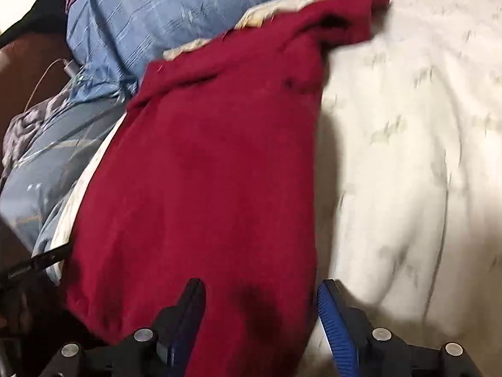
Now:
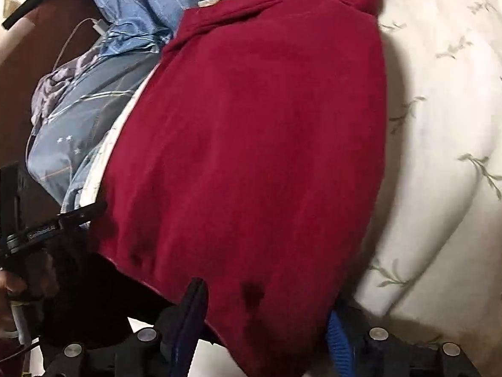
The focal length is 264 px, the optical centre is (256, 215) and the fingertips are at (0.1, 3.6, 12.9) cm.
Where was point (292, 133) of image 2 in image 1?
[236, 218]
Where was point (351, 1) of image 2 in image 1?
[297, 75]
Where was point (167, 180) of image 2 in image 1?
[129, 242]
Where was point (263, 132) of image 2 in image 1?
[212, 210]
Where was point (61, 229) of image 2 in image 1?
[36, 269]
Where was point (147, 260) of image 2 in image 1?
[114, 324]
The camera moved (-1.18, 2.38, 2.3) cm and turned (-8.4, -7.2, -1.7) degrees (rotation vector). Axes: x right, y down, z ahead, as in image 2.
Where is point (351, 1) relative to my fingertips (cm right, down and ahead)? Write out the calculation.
Same point in image 1: (297, 75)
Lens distortion: too large to triangulate
Depth ≈ 13.2 cm
Right of the camera ≈ 6.8 cm
Down from the camera ≈ -15.2 cm
Offset = (right, down, depth) − fingertips = (6.8, -15.2, 13.2) − (0.1, 3.6, 12.9) = (6.7, -18.8, 0.3) cm
Between the fingers? no
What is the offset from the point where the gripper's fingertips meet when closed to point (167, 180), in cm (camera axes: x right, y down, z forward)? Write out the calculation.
Same point in image 1: (129, 242)
Lens distortion: too large to triangulate
Depth ≈ 18.0 cm
Right of the camera ≈ -6.4 cm
Down from the camera ≈ -2.5 cm
Offset = (right, down, depth) − fingertips = (-6.4, -2.5, 18.0) − (0.1, 3.6, 12.9) = (-6.5, -6.1, 5.1) cm
Between the fingers? no
